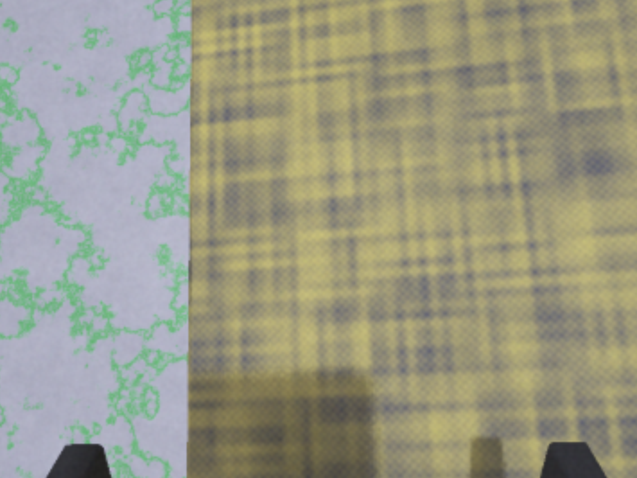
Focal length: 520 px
> Estimate, in the real 3D scene, the distance from the spot at pixel x=307, y=300 to the spot at pixel x=564, y=135.
10.1 cm
> What is the direct line distance between the spot at pixel x=65, y=342 and the spot at pixel x=314, y=29?
104.9 cm
> I'd like to know which is nearer the camera: the spot at pixel x=155, y=160 or the spot at pixel x=307, y=300.
the spot at pixel x=307, y=300
> From the camera, how far is the spot at pixel x=142, y=407?
100.5 cm
> Distance of the spot at pixel x=155, y=160 relative to the spot at pixel x=309, y=97?
100.5 cm
> Say the depth of the spot at pixel x=309, y=97.
19.1 cm
> The spot at pixel x=65, y=342 is how far from the camera?
106.3 cm
